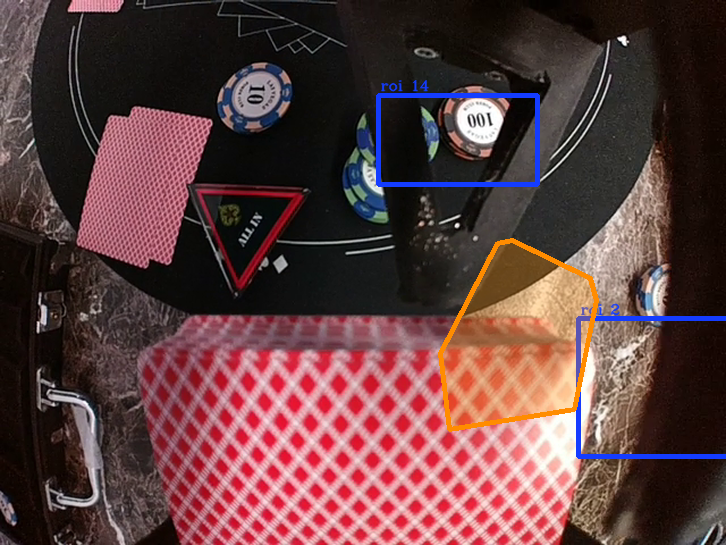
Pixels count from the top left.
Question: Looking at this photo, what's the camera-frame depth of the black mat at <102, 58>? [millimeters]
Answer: 206 mm

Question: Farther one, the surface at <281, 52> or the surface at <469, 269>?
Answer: The surface at <281, 52>

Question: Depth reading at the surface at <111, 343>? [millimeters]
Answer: 217 mm

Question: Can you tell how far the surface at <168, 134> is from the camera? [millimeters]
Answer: 205 mm

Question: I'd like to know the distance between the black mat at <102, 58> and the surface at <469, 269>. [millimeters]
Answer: 280 mm

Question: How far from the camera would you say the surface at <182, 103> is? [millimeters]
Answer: 204 mm

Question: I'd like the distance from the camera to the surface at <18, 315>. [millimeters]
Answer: 180 mm

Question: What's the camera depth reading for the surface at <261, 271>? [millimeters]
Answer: 206 mm

